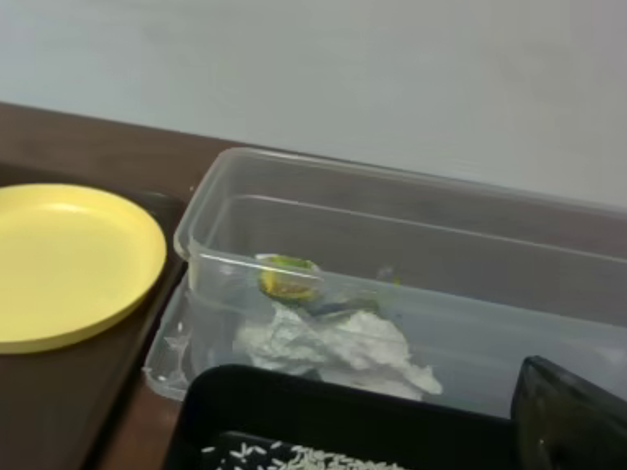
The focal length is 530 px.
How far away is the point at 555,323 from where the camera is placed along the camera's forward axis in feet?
0.883

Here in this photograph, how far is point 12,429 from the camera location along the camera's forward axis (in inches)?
10.06

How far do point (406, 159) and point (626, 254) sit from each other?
10.75 inches

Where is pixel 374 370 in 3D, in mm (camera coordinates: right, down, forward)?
(31, 71, 290)

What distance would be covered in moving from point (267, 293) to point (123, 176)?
29.4cm

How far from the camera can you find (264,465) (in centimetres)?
26.9

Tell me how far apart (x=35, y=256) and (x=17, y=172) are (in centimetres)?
13.5

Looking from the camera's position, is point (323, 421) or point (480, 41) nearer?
point (323, 421)

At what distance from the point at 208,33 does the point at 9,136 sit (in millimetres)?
244

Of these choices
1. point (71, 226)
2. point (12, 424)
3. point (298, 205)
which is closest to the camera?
point (12, 424)

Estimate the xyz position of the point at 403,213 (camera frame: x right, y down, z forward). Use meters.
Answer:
(0.058, -0.014, 0.364)

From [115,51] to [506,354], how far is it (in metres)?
0.502

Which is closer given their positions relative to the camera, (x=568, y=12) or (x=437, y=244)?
(x=437, y=244)

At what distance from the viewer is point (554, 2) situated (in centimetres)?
51.3

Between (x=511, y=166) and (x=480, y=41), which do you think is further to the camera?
(x=511, y=166)

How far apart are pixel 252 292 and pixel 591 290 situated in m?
0.242

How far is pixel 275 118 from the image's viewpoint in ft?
1.946

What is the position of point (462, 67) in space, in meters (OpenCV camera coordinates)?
(0.147, -0.168, 0.549)

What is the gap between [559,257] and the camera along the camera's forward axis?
37.2 cm

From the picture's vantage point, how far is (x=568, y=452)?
82mm

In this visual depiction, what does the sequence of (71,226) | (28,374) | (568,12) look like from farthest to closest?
(568,12) → (71,226) → (28,374)

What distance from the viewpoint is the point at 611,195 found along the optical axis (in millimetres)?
607

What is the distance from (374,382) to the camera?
292mm
